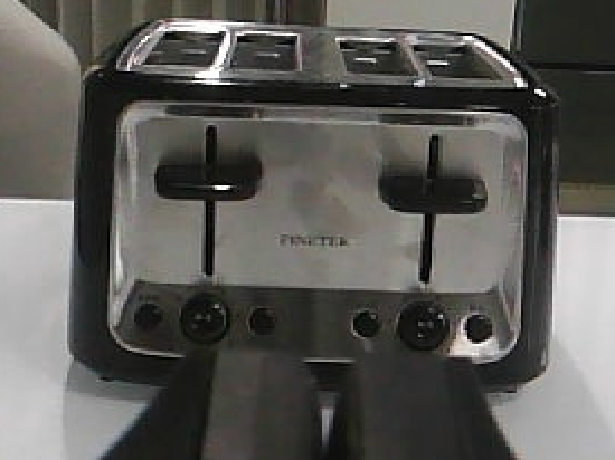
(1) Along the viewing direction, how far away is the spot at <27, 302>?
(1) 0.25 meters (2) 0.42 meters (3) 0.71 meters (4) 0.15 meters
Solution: (3)
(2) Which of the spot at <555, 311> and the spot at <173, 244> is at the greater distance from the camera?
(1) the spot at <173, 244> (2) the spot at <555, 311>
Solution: (2)
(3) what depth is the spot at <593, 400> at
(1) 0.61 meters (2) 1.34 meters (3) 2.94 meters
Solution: (1)
